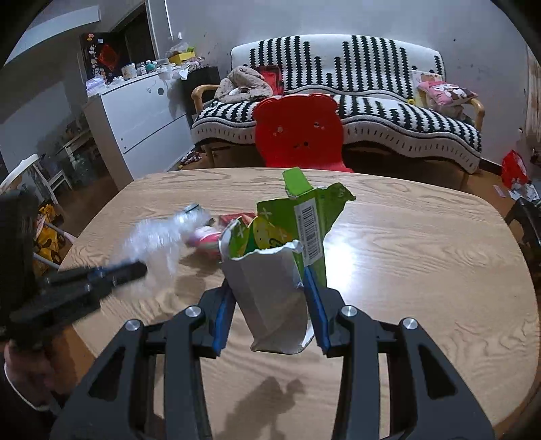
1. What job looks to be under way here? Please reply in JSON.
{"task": "handling crumpled packaging at a table with a gripper"}
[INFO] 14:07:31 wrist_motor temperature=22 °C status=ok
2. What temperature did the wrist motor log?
22 °C
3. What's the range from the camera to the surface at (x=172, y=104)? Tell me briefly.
The surface at (x=172, y=104) sits about 1.374 m away.
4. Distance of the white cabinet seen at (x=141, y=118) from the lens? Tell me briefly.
The depth is 1.135 m.
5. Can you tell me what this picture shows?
A gripper with two black jaws is over a light wooden table with crumpled packaging, in a room with a red chair and a striped sofa.
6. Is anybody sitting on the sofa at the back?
No, nobody is.
